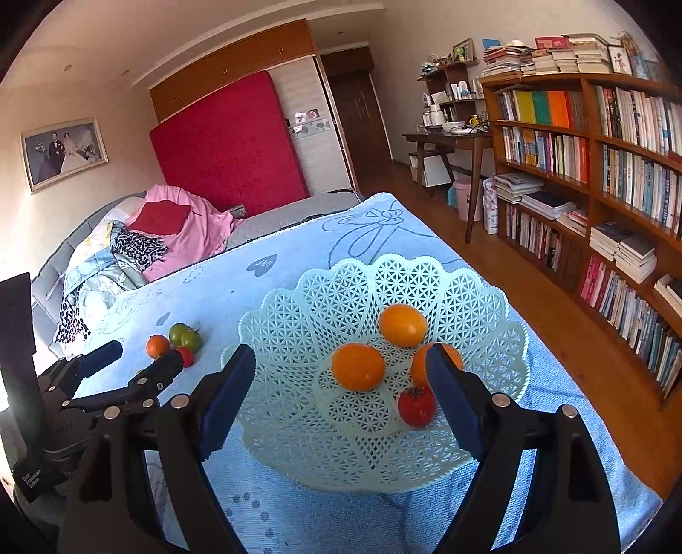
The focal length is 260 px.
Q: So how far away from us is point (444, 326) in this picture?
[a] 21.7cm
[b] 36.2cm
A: a
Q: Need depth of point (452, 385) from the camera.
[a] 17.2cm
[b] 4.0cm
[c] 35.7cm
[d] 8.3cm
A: d
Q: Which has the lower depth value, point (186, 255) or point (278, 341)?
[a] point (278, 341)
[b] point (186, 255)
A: a
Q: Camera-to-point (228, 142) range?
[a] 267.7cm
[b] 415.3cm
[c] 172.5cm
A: a
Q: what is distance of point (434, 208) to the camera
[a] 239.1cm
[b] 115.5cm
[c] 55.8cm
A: a
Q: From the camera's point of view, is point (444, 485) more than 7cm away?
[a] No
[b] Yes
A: b
